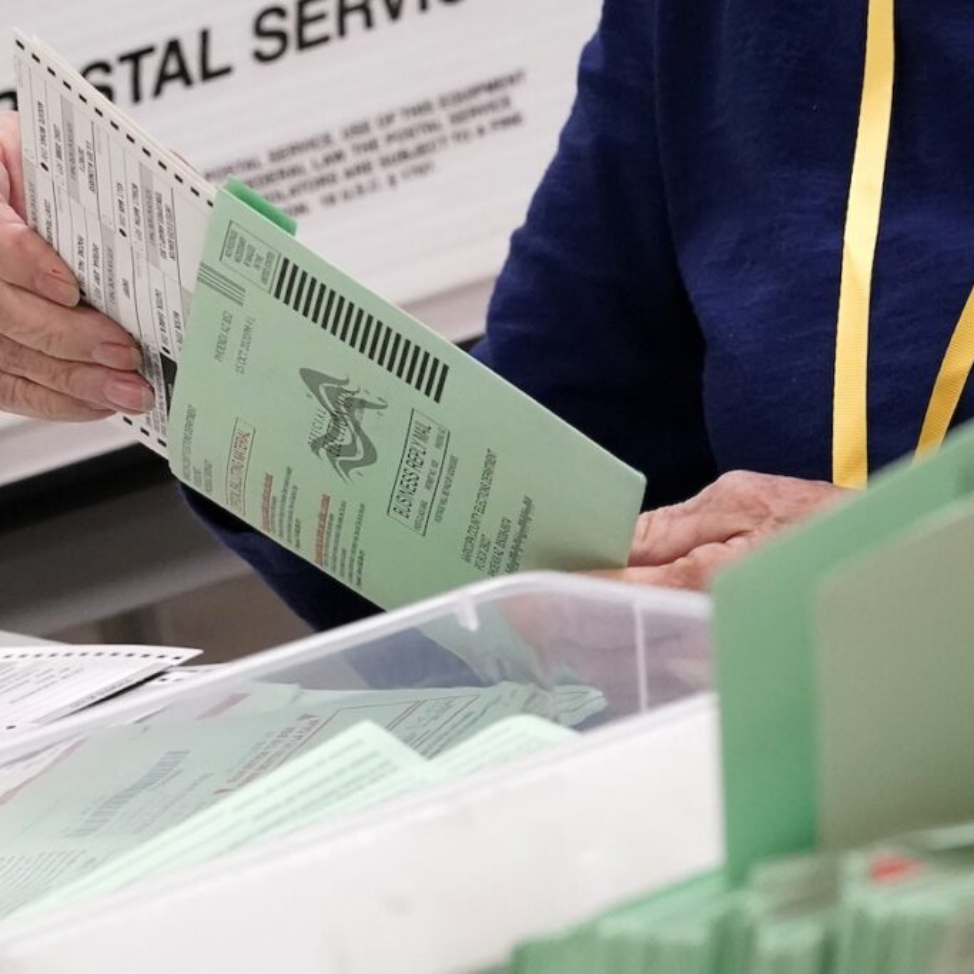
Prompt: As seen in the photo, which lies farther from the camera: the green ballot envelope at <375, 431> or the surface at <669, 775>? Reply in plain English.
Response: It would be the green ballot envelope at <375, 431>.

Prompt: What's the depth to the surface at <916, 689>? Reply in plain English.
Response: Roughly 0.607 m from the viewpoint.

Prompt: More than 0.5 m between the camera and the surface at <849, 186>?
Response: yes

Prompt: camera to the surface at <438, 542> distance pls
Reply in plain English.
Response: Estimated at 0.991 m.

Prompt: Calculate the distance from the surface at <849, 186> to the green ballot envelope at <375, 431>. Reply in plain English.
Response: Best guess: 0.315 m.

